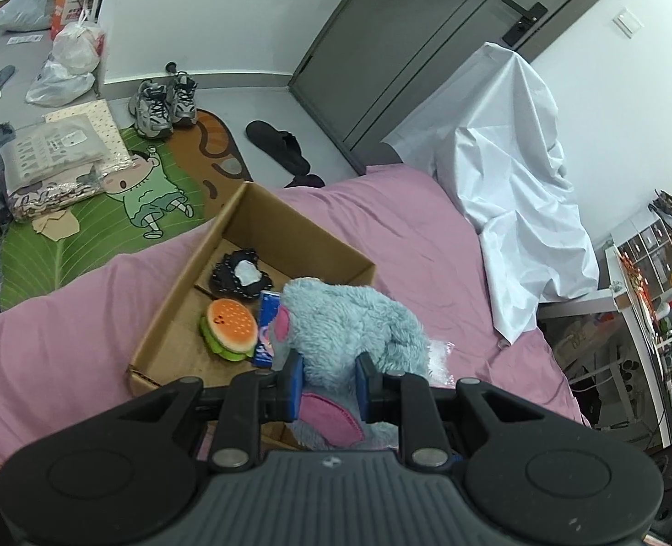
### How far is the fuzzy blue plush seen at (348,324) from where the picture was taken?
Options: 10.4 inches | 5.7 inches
5.7 inches

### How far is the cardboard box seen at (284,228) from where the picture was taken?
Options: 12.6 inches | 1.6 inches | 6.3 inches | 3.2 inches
12.6 inches

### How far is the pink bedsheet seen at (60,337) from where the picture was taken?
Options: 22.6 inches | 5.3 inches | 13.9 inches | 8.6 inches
8.6 inches

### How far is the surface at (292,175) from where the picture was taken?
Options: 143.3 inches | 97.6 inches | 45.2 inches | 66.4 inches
45.2 inches

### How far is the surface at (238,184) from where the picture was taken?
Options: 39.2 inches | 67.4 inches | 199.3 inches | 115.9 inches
39.2 inches

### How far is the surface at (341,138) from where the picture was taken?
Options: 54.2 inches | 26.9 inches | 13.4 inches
54.2 inches

